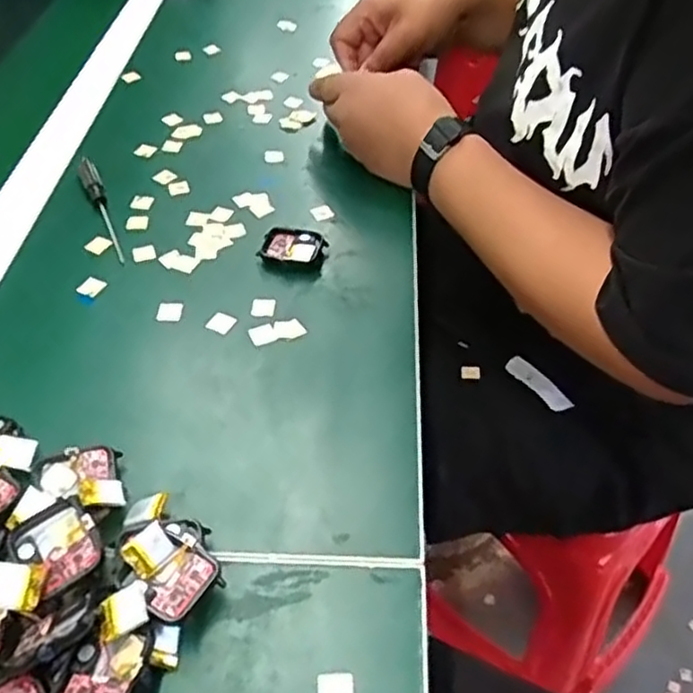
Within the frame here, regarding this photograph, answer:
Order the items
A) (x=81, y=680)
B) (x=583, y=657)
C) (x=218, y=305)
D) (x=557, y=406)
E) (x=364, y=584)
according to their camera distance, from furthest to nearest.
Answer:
(x=583, y=657)
(x=557, y=406)
(x=218, y=305)
(x=364, y=584)
(x=81, y=680)

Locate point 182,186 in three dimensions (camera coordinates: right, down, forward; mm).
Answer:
(-135, -133, 589)

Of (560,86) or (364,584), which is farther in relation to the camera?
(560,86)

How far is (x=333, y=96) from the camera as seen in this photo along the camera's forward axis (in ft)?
1.897

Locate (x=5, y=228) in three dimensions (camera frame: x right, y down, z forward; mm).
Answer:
(-256, -89, 542)

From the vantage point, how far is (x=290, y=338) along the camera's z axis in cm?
47.5

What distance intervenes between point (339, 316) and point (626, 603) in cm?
85.8

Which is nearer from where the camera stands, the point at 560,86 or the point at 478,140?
the point at 560,86

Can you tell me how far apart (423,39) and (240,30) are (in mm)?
268

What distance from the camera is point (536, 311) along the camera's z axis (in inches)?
19.55

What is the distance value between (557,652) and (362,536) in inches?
26.01

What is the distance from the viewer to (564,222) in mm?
474

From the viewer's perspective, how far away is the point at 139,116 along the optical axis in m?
0.657

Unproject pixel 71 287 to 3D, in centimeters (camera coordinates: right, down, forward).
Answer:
(-19.3, -4.2, 50.6)

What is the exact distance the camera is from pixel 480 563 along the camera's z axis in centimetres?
112.5

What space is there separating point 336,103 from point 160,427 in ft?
0.993

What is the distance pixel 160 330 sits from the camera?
1.590 ft

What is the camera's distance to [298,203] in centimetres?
57.1

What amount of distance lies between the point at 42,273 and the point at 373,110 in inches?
10.92

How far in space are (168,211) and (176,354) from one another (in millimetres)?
150

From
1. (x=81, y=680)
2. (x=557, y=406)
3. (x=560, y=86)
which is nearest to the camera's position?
(x=81, y=680)

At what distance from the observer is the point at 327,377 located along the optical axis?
0.458 m

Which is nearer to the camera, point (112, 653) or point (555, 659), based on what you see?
point (112, 653)
